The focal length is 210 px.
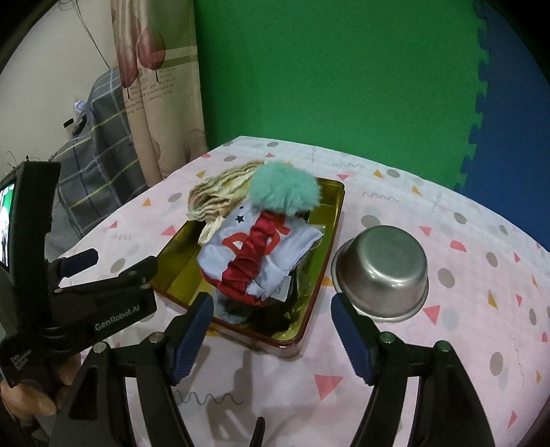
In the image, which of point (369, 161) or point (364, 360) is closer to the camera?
point (364, 360)

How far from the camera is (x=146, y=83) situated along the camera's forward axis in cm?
34.1

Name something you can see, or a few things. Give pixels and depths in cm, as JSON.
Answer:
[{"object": "upside-down steel bowl", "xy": [382, 272], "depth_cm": 18.4}, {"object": "folded yellowish cloth", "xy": [213, 193], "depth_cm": 22.4}, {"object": "gold tray", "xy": [175, 263], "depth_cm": 24.3}, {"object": "teal fluffy pom", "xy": [284, 189], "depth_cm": 17.9}]

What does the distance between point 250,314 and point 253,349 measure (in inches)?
1.40

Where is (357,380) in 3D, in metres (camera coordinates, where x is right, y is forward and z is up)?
(0.078, 0.148, -0.129)

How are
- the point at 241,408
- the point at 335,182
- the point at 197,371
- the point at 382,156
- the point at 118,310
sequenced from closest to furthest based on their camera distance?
the point at 118,310 < the point at 241,408 < the point at 197,371 < the point at 335,182 < the point at 382,156

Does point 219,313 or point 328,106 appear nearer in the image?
point 219,313

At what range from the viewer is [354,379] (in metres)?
0.15

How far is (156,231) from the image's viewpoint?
1.046 ft

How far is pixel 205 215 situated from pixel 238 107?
491 mm

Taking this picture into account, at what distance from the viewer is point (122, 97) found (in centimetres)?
50.4

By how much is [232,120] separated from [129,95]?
0.34 meters

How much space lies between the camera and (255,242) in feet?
0.59

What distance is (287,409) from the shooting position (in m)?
0.14

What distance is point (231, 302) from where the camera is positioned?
18.6 cm

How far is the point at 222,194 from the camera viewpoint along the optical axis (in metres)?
0.22

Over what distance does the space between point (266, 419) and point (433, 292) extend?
0.23m

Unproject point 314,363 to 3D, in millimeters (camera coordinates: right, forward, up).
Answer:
(39, 167, -116)
